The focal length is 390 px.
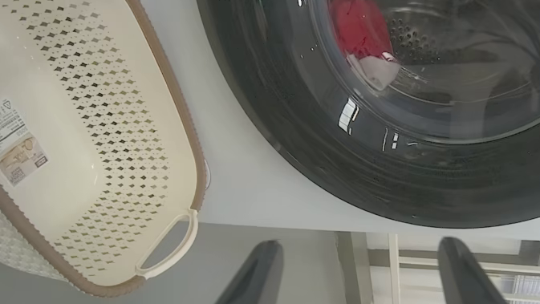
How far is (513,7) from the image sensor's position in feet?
1.31

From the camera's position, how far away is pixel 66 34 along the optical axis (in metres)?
0.52

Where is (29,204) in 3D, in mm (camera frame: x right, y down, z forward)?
(-270, 63, 505)

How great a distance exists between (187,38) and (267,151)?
0.16m

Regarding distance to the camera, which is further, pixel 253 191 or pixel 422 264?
pixel 422 264

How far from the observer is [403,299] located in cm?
172.0

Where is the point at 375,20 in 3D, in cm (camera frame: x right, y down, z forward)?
(12.6, -15.6, 47.5)

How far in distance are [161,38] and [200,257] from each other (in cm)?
45.8

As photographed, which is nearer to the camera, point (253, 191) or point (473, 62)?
point (473, 62)

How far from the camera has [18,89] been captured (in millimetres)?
511

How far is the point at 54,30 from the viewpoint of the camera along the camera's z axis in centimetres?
51.5

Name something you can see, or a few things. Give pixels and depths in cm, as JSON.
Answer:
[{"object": "door", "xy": [231, 26], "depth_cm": 42.6}]

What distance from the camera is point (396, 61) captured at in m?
0.49

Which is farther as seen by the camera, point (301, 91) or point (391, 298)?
point (391, 298)

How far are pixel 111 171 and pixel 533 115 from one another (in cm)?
54.0

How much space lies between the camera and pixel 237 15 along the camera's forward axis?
421 millimetres

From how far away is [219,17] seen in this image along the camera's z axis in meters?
0.42

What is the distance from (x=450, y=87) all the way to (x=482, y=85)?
0.124 feet
